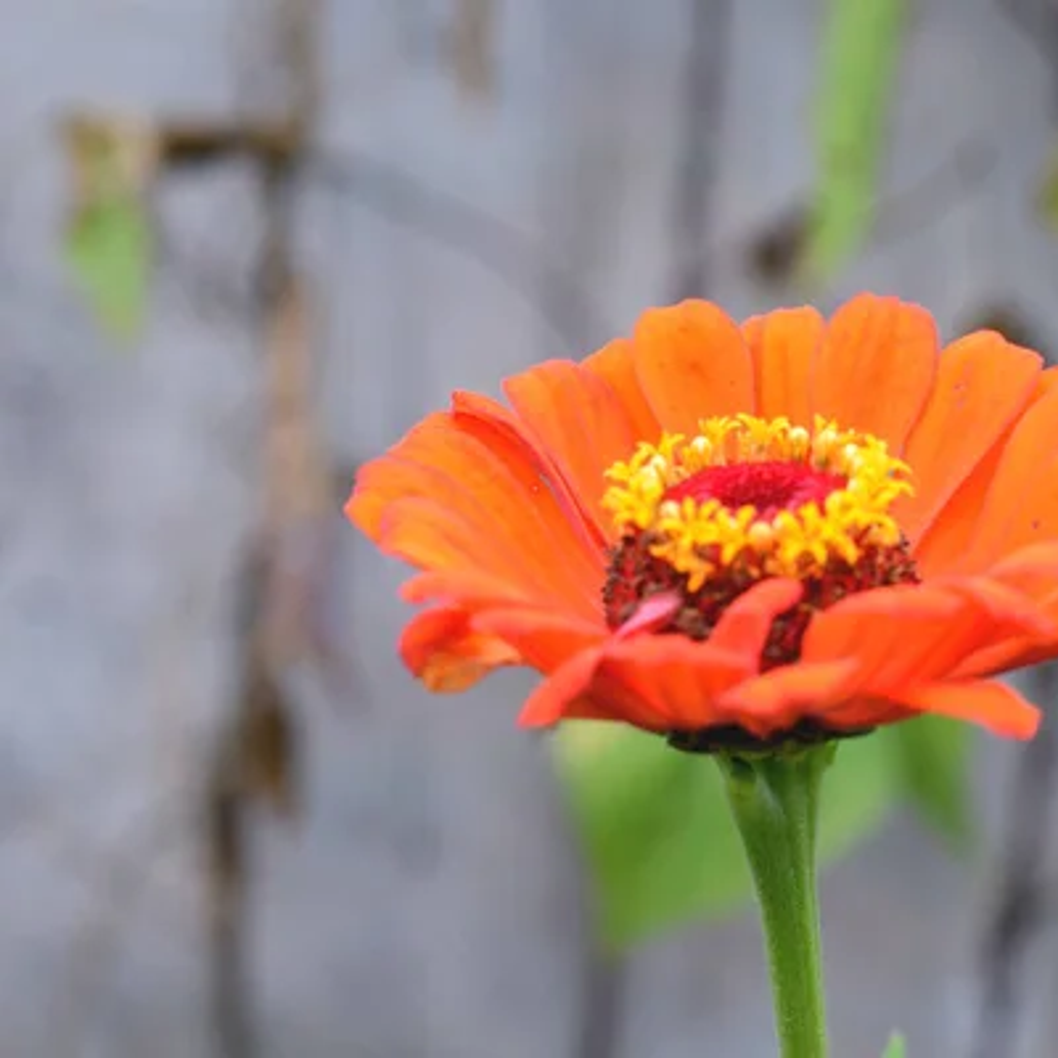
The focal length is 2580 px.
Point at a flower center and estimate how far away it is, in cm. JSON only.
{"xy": [755, 522], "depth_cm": 21.6}
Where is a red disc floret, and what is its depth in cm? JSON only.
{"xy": [760, 485], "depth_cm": 21.9}
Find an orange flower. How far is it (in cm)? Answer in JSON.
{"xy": [784, 527], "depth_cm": 21.5}
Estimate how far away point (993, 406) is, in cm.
21.5
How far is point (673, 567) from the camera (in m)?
0.214
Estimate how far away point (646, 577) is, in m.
0.216
